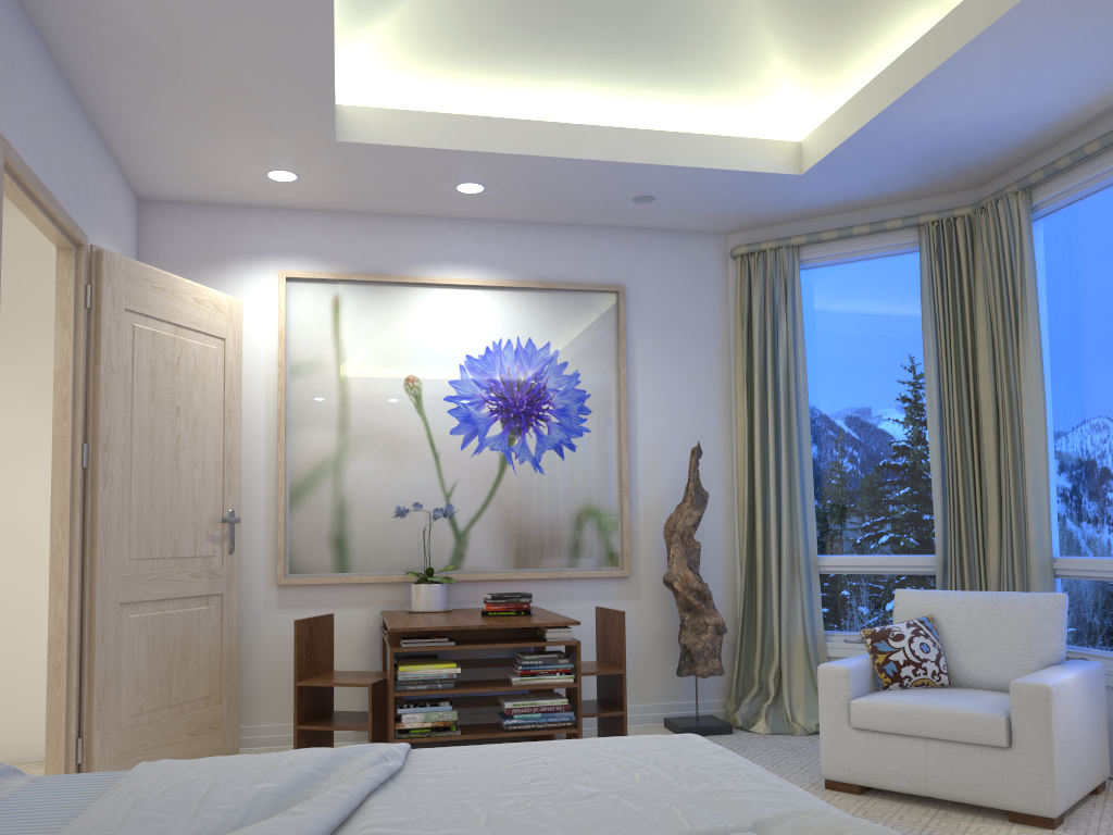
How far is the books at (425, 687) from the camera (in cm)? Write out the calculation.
Edges: (395, 688), (454, 686)
Actual span ~ 22.9 cm
Apparent span = sqrt((454 - 395)**2 + (688 - 686)**2) = 59 px
Focal length ~ 960 px
Depth = focal length * actual span / apparent span = 960 * 22.9 / 59 = 372.6 cm
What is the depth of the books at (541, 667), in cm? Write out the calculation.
Edges: (514, 667), (574, 664)
Actual span ~ 24.1 cm
Apparent span = sqrt((574 - 514)**2 + (667 - 664)**2) = 60 px
Depth = focal length * actual span / apparent span = 960 * 24.1 / 60 = 385.6 cm
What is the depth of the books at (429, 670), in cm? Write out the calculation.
Edges: (396, 672), (460, 668)
Actual span ~ 24.8 cm
Apparent span = sqrt((460 - 396)**2 + (672 - 668)**2) = 64 px
Depth = focal length * actual span / apparent span = 960 * 24.8 / 64 = 372.0 cm
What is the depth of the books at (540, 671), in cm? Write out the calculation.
Edges: (514, 671), (573, 669)
Actual span ~ 23.7 cm
Apparent span = sqrt((573 - 514)**2 + (671 - 669)**2) = 59 px
Depth = focal length * actual span / apparent span = 960 * 23.7 / 59 = 385.6 cm
